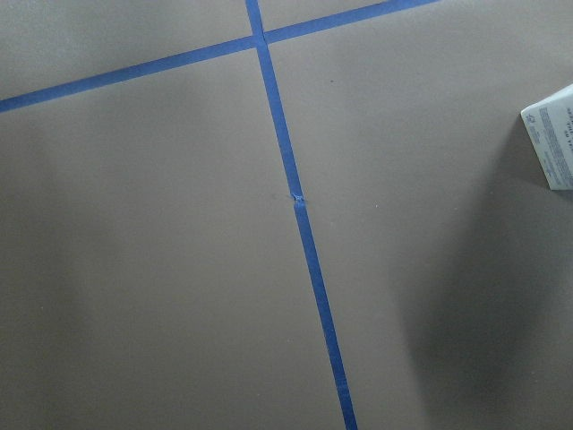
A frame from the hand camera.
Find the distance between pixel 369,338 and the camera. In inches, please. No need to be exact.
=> Approx. 14 inches
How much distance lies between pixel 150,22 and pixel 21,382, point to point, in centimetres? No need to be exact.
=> Approx. 33 centimetres
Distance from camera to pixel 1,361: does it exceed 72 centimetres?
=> Nope
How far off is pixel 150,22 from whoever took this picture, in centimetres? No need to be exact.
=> Approx. 34 centimetres
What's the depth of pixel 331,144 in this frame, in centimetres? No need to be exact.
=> Approx. 34 centimetres
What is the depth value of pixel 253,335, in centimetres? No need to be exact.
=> Approx. 35 centimetres
